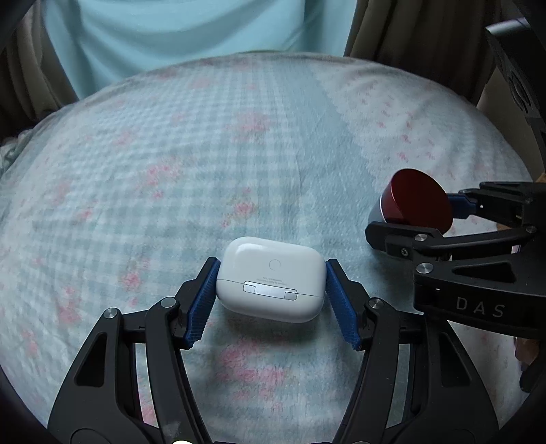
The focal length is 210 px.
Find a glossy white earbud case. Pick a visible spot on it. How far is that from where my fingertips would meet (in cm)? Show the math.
Where the fingertips would meet: at (272, 265), depth: about 13.1 cm
Glossy white earbud case: at (270, 278), depth: about 10.2 cm
Ahead = object depth - fingertip depth = 10.2 - 13.1 = -2.9 cm
Right of the fingertips: about -0.1 cm
Down from the fingertips: about 0.0 cm
Total distance = sqrt(ahead^2 + right^2 + down^2) = sqrt((-2.9)^2 + (-0.1)^2 + 0.0^2) = 2.9 cm
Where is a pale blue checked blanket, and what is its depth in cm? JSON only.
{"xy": [191, 164], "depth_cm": 18.3}
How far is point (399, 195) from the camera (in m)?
0.109
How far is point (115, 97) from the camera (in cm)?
29.6
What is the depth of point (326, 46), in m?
0.560
